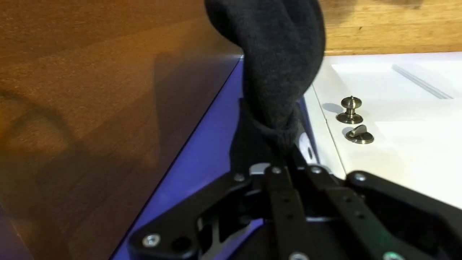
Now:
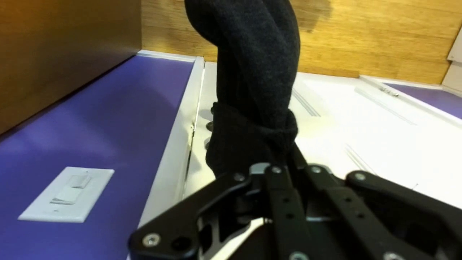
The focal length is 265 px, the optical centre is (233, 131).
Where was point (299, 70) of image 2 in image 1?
[405, 52]
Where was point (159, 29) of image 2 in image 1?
hidden
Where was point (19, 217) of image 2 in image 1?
hidden
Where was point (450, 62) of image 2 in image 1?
out of view
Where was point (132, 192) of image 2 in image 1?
hidden
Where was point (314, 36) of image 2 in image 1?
[423, 11]
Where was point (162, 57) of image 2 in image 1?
hidden
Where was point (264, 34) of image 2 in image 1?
moved
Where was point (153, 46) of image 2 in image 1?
hidden
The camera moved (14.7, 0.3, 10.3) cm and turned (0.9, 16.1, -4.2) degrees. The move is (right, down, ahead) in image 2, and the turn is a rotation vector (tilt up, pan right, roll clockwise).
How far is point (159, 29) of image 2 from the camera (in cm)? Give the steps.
Same point in image 1: hidden, so can't triangulate
Depth by eye ≈ 139.7 cm
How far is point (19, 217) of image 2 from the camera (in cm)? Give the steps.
Same point in image 1: hidden, so can't triangulate
Depth by eye ≈ 35.3 cm
